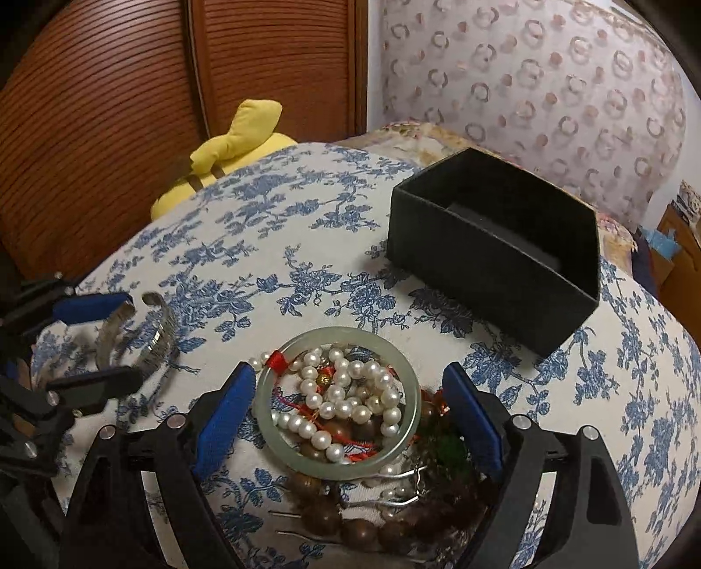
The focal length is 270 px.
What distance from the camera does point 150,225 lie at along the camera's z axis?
0.236 meters

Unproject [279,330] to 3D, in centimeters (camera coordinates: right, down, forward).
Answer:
(-4.0, 2.0, 15.1)

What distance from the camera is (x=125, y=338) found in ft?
0.476

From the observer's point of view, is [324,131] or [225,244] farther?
[324,131]

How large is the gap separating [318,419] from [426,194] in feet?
0.519

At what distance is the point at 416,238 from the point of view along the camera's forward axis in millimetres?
152

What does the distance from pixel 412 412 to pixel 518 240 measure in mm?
188

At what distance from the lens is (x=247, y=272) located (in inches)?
7.18

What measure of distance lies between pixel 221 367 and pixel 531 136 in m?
2.062

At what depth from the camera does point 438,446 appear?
9.4 centimetres

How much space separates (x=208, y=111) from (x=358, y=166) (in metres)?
0.627

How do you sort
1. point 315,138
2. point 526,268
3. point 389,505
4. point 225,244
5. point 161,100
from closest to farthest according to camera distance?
point 389,505 → point 526,268 → point 225,244 → point 161,100 → point 315,138

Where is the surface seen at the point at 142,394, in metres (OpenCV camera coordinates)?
(-0.127, 0.061, 0.121)

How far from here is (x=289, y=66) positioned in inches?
26.62

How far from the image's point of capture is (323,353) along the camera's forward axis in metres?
0.129

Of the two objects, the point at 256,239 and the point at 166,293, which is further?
the point at 256,239

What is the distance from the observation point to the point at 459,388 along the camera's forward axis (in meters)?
0.092
